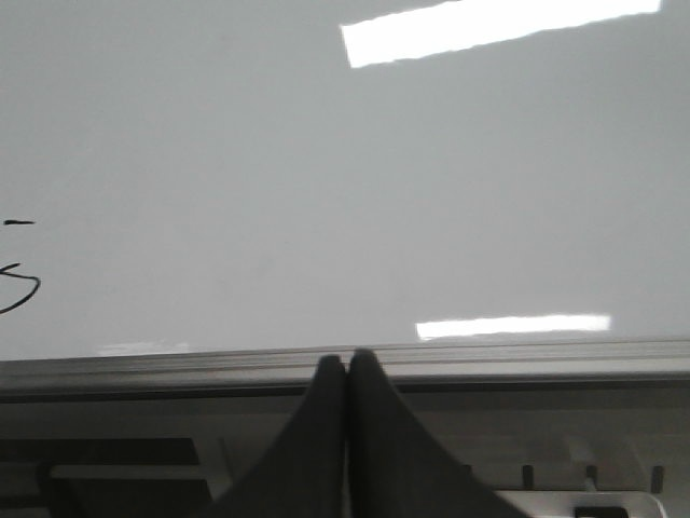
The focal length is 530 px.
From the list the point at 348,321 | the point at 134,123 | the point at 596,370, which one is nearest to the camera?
the point at 596,370

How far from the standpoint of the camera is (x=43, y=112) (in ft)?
1.189

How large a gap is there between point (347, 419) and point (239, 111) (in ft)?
0.902

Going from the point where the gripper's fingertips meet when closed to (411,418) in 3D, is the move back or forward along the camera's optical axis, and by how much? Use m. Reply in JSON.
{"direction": "back", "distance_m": 0.032}

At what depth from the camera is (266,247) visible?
0.315m

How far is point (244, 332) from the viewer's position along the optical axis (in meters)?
0.311

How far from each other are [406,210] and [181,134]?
0.154 metres

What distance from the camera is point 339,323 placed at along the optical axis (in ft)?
0.981

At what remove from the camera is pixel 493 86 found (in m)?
0.297

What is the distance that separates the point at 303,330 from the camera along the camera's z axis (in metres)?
0.303

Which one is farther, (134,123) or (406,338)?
(134,123)

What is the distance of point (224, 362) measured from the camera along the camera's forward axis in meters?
0.309

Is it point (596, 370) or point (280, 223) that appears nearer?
point (596, 370)

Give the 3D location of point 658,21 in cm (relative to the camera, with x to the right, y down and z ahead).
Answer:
(16.3, -11.9, 28.1)

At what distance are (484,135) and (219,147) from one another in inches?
6.33

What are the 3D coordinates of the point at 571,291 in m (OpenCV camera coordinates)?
(0.115, 0.023, 0.274)

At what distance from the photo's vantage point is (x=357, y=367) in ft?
0.346

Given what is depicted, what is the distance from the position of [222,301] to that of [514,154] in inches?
7.40

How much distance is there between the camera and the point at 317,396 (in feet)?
0.304

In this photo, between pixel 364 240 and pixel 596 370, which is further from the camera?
pixel 364 240

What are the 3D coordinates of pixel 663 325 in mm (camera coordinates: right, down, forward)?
(155, 38, 263)

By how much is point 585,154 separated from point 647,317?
0.291 feet

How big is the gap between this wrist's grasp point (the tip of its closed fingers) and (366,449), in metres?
0.040

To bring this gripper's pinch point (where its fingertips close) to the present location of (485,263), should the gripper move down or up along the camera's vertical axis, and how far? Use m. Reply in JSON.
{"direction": "up", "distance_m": 0.023}

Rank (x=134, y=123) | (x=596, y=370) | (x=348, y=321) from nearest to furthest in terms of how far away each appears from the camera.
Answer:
(x=596, y=370), (x=348, y=321), (x=134, y=123)

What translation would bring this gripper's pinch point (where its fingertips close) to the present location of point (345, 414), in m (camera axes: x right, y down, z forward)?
(-0.001, -0.004, -0.029)

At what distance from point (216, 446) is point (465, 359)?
0.655 feet
